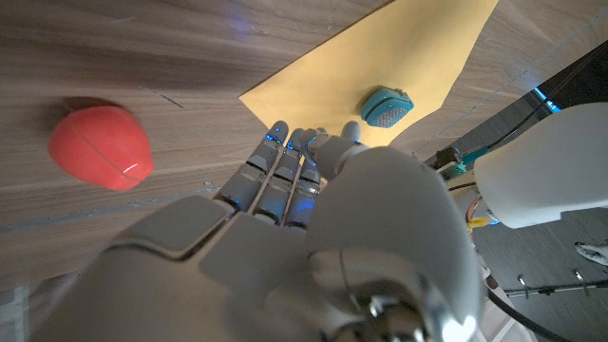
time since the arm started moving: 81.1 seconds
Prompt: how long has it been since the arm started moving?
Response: 81.1 seconds

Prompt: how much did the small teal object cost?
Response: i can't tell its price from a photo.

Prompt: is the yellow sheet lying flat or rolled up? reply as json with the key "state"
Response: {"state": "lying flat"}

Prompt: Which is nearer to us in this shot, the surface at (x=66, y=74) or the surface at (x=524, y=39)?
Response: The surface at (x=66, y=74)

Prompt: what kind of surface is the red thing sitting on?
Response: it's sitting on a brownish wood-grain surface.

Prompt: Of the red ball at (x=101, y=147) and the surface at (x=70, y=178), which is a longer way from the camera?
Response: The surface at (x=70, y=178)

